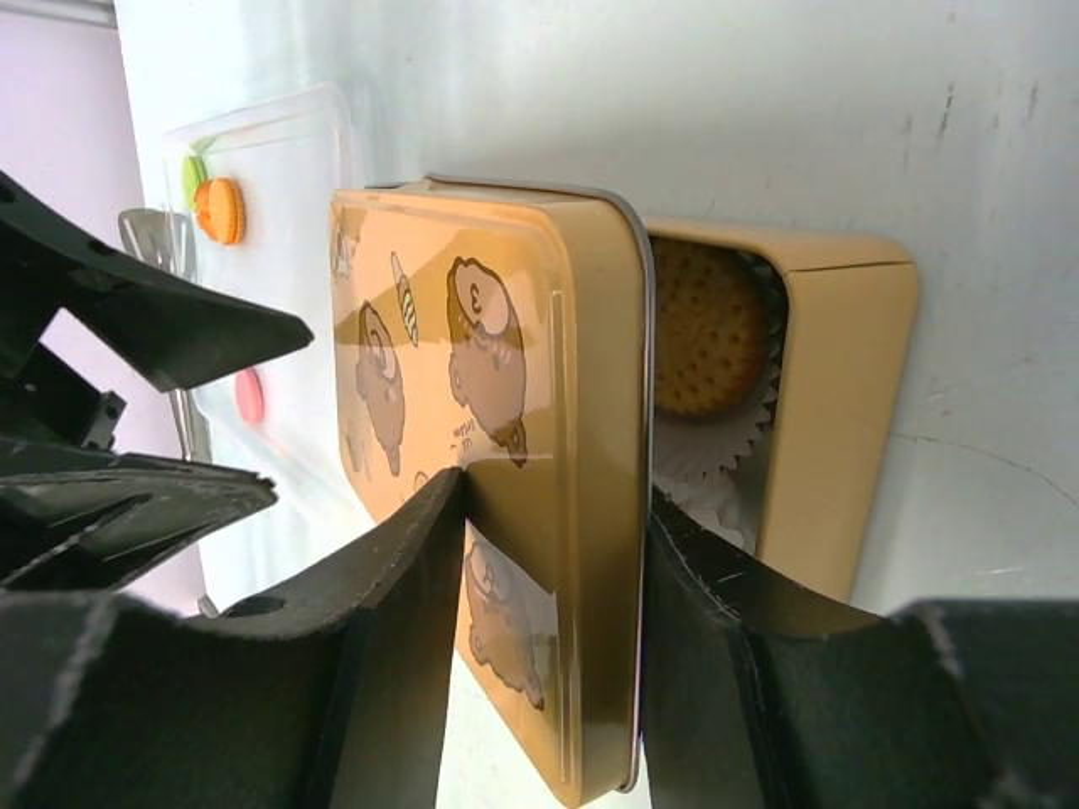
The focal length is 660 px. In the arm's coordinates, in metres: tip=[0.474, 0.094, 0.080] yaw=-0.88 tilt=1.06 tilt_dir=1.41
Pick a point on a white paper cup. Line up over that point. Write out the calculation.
White paper cup: at (717, 464)
Going straight down, the gripper lands at: (657, 454)
Offset right in the image ≈ 0.021 m
Offset up in the image ≈ 0.002 m
Image right, in the arm's axes = (cos(yaw), sin(yaw)) = (cos(-0.88), sin(-0.88)) = (0.637, -0.771)
Image up, in the arm's axes = (-sin(yaw), cos(yaw)) = (0.771, 0.637)
Move = offset right × image right + offset up × image up = 0.021 × (0.637, -0.771) + 0.002 × (0.771, 0.637) = (0.015, -0.015) m
Goal = tip + move = (0.474, 0.094) + (0.015, -0.015) = (0.489, 0.079) m
Distance to move = √(0.015² + (-0.015)²) = 0.021 m
Lined up already (within 0.02 m)? 0.021 ≥ 0.02, so no
